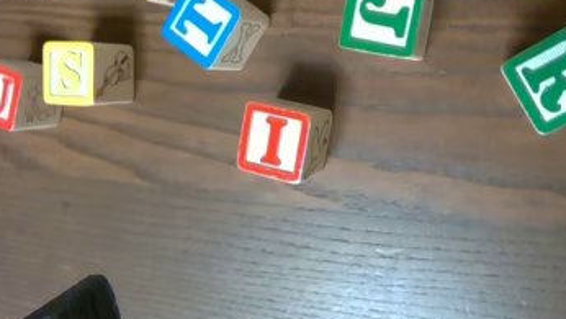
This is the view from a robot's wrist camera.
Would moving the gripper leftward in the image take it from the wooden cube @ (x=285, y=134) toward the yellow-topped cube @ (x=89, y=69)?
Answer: yes
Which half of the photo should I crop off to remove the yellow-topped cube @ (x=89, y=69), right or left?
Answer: left
